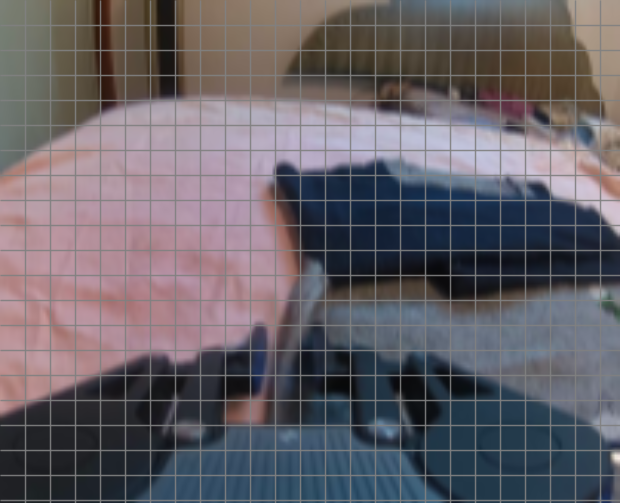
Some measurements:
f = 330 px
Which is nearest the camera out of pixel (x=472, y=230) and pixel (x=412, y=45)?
Pixel (x=472, y=230)
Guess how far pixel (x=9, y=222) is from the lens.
About 21.3 centimetres
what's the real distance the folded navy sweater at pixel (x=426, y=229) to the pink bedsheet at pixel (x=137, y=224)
About 21.4 centimetres
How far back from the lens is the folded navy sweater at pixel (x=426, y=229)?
About 22.8 centimetres
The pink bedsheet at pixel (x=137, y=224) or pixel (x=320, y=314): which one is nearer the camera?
Pixel (x=320, y=314)
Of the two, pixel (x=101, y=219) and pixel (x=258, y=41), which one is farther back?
Pixel (x=258, y=41)
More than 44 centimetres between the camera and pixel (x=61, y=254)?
No
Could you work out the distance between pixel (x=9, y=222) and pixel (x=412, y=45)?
About 141.0 centimetres
